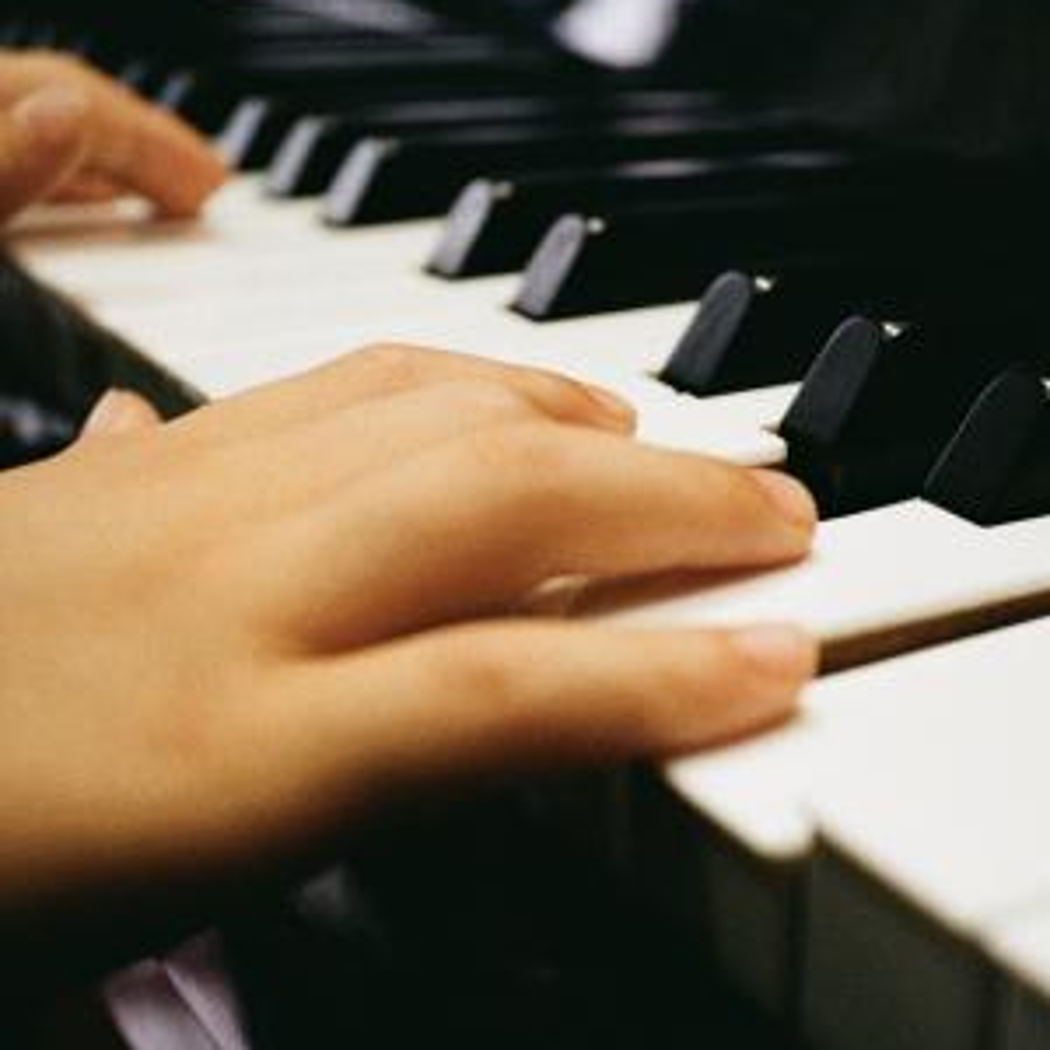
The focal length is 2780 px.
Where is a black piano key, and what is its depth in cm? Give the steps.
Location: (526, 152)
Endpoints: (330, 190), (792, 120)
Apparent span = sqrt((792 - 330)^2 + (190 - 120)^2) = 467 px
Physical span: about 8.5 cm
Depth = focal length * physical span / apparent span = 2780 * 8.5 / 467 = 50.6 cm
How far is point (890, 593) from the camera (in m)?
0.31
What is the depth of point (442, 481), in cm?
30.2
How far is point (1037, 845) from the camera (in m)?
0.27
